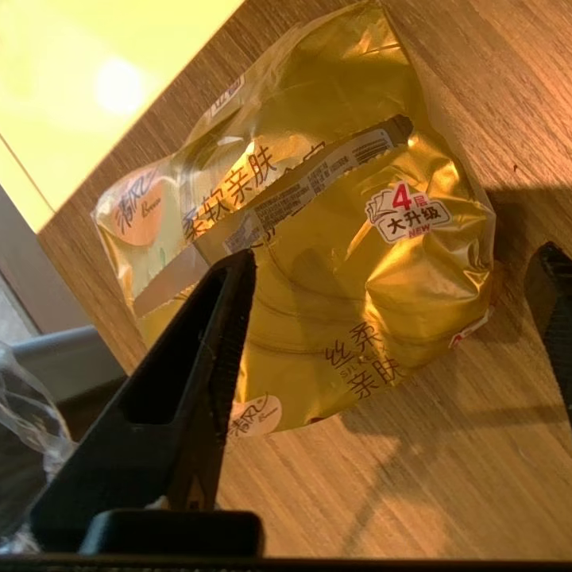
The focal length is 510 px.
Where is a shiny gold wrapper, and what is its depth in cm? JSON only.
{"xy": [364, 219], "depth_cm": 17.4}
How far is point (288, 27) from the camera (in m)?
0.231
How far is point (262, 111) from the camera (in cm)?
17.1
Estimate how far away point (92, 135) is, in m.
0.266
